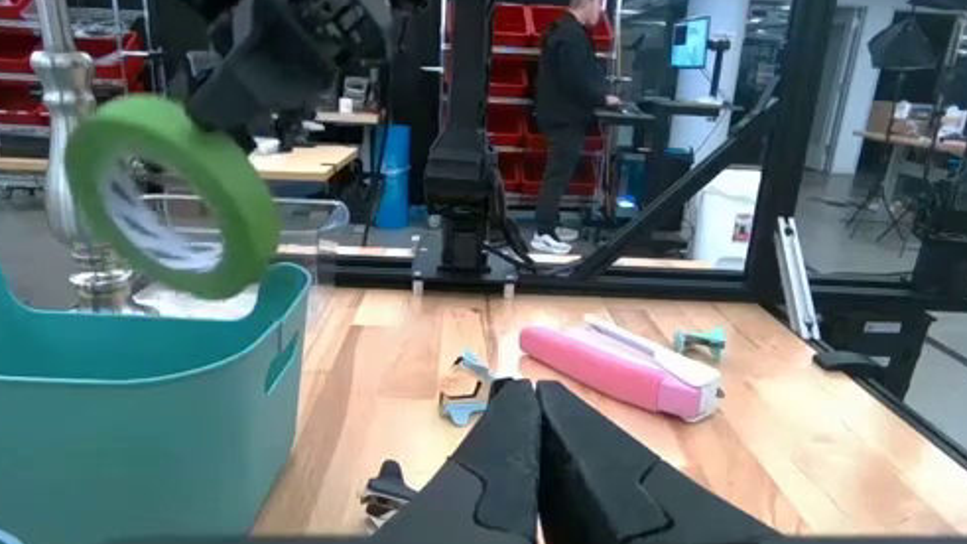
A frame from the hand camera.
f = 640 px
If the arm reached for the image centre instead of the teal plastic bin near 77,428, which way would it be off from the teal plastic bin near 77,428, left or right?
Right.
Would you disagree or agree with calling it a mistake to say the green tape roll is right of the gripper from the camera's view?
Agree.
